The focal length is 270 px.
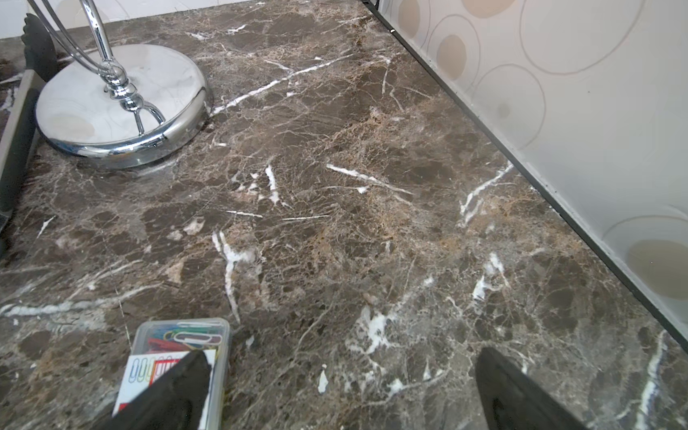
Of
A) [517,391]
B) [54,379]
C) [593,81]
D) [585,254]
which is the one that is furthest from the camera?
[593,81]

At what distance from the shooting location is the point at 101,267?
19.9 cm

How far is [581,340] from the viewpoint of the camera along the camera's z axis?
0.678 ft

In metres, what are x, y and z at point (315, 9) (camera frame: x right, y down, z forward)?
(-0.042, -0.282, 0.393)

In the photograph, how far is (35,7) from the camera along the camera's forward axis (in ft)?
0.520

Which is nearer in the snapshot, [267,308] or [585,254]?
[267,308]

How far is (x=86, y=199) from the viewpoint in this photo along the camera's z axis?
0.731ft

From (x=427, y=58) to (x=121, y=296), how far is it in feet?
1.585

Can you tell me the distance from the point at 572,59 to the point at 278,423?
0.395m

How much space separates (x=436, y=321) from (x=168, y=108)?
0.946 ft

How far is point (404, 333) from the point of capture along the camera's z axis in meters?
0.197

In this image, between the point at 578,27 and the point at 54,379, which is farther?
the point at 578,27

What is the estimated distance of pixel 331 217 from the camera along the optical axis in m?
0.236

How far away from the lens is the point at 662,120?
23.3 centimetres

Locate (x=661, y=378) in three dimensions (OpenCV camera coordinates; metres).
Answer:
(0.230, 0.111, 0.199)

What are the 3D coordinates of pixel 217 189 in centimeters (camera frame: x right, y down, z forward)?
(-11.1, -2.1, 23.8)

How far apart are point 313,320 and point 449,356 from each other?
0.325ft

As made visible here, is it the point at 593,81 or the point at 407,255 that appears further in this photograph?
the point at 593,81

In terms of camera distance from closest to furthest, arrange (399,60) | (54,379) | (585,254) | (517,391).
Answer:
(517,391), (54,379), (585,254), (399,60)

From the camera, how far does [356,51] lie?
35.3 centimetres

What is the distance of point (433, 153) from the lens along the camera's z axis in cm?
28.2

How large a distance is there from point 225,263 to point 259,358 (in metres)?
0.069

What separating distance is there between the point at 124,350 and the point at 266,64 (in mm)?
294
